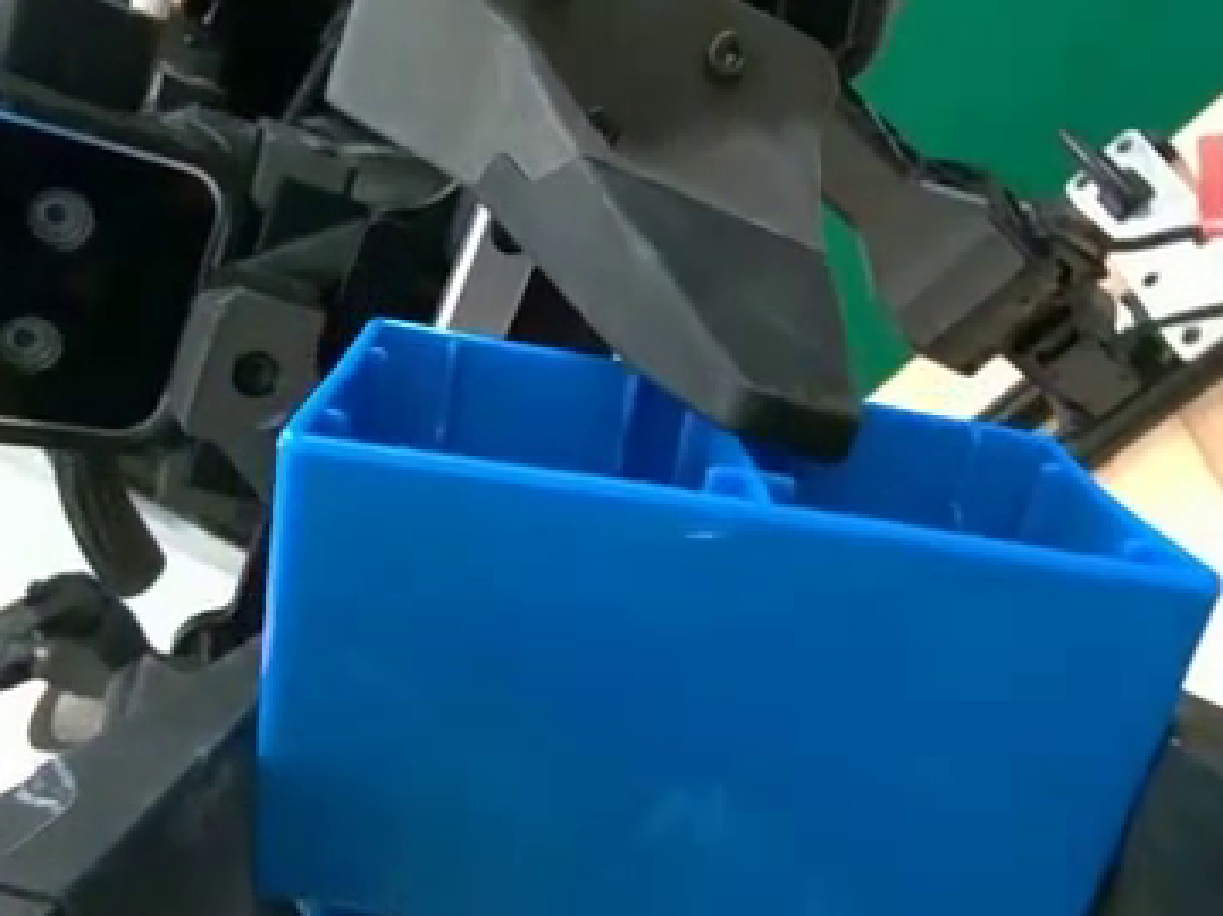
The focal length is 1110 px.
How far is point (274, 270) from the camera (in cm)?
16.9
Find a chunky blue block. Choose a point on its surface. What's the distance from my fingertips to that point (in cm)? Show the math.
Where the fingertips would meet: pixel (678, 676), depth ~ 10.9 cm
Chunky blue block: pixel (723, 699), depth ~ 7.8 cm
Forward = object depth - fingertip depth = 7.8 - 10.9 = -3.1 cm
Right of the fingertips ~ 0.0 cm
Down from the fingertips ~ -0.4 cm
Distance = sqrt(forward**2 + right**2 + down**2) = sqrt((-3.1)**2 + 0.0**2 + (-0.4)**2) = 3.1 cm
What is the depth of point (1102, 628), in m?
0.076
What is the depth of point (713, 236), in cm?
11.2
